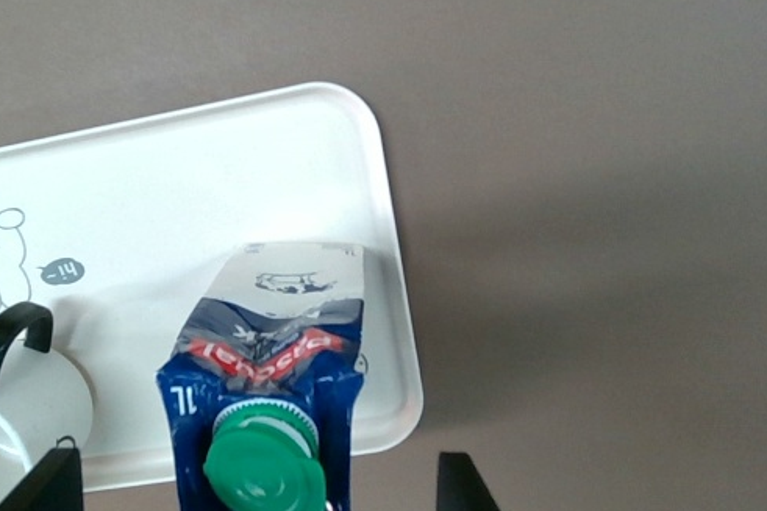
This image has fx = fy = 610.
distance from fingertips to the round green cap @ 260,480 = 0.9 centimetres
